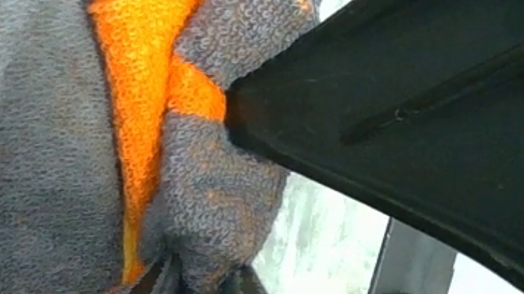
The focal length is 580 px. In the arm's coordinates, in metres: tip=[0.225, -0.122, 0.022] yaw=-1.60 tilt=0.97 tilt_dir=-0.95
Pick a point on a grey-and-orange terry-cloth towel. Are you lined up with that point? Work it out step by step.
Grey-and-orange terry-cloth towel: pixel (2, 53)
Spot straight below the gripper: (152, 242)
Error right in the picture ≈ -0.039 m
Error up in the picture ≈ 0.056 m
Picture right, in the arm's axes = (cos(yaw), sin(yaw)) = (cos(-1.60), sin(-1.60)) = (-0.029, -1.000)
Picture up, in the arm's axes = (-sin(yaw), cos(yaw)) = (1.000, -0.029)
Move = error right × picture right + error up × picture up = -0.039 × (-0.029, -1.000) + 0.056 × (1.000, -0.029) = (0.057, 0.037) m
New position = tip + move = (0.225, -0.122) + (0.057, 0.037) = (0.282, -0.085) m
Length of the move = √(0.057² + 0.037²) = 0.068 m
Lined up (within 0.02 m)? 0.068 ≥ 0.02, so no
